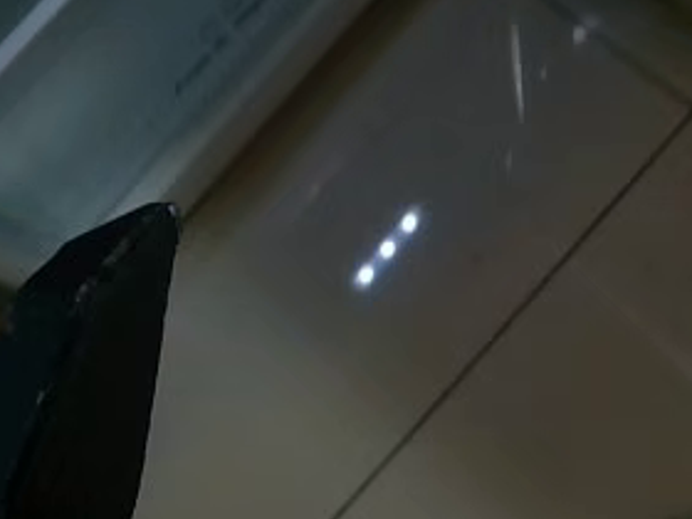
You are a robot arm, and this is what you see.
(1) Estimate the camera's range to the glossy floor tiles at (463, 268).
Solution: 788 millimetres.
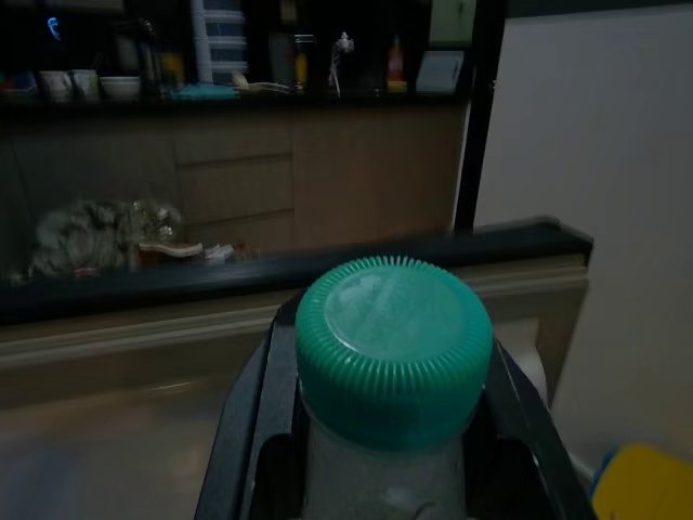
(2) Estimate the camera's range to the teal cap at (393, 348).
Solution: 62 millimetres.
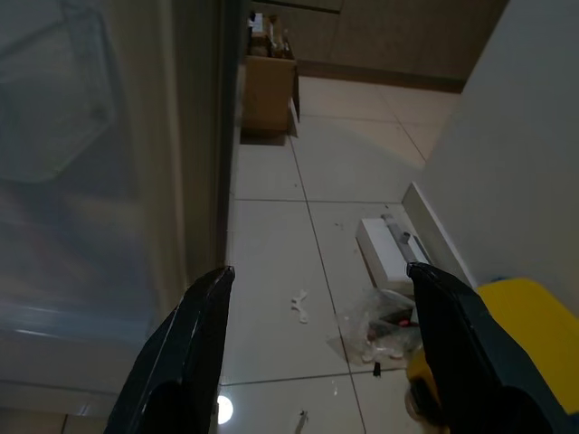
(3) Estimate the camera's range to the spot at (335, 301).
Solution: 1039 millimetres.
